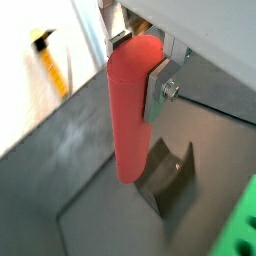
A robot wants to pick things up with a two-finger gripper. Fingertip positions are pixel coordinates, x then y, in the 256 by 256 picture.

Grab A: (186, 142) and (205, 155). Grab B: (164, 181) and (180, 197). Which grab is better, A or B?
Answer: B

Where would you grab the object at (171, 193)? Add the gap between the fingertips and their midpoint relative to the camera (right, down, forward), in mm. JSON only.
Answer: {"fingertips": [[167, 177], [188, 191]], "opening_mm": 51, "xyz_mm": [116, 91, 345]}

